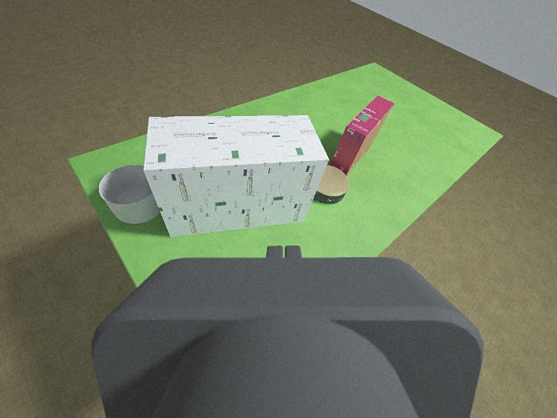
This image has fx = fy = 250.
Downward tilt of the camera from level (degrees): 53
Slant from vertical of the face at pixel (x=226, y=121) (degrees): 90
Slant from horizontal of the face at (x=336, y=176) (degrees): 0
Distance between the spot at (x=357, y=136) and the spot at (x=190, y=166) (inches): 12
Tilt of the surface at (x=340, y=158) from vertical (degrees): 0
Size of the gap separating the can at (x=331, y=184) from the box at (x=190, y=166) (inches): 1
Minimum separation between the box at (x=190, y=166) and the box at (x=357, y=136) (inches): 4
